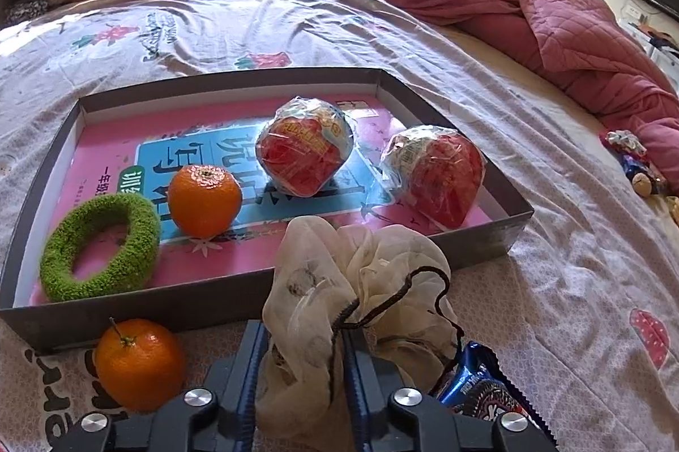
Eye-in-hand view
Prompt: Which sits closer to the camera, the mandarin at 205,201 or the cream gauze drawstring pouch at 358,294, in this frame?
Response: the cream gauze drawstring pouch

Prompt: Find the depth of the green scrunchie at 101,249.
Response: ~7 inches

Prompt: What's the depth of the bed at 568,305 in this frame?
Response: ~7 inches

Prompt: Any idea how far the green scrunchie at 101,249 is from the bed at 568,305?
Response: ~11 inches

